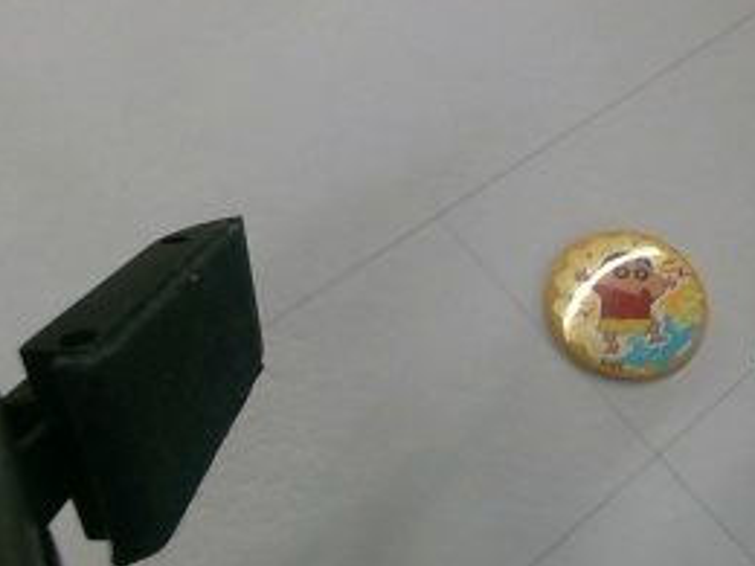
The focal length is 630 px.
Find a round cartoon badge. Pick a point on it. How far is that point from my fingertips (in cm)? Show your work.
Where the fingertips would meet: pixel (498, 286), depth ≈ 10.8 cm
Round cartoon badge: pixel (625, 294), depth ≈ 17.2 cm
Forward = object depth − fingertip depth = 17.2 − 10.8 = 6.4 cm
Right of the fingertips ≈ 3.7 cm
Down from the fingertips ≈ -0.1 cm
Straight-line distance = √(forward² + right² + down²) = √(6.4² + 3.7² + (-0.1)²) = 7.4 cm
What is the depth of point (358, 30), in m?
0.228
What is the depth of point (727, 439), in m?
0.160
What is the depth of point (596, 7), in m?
0.233
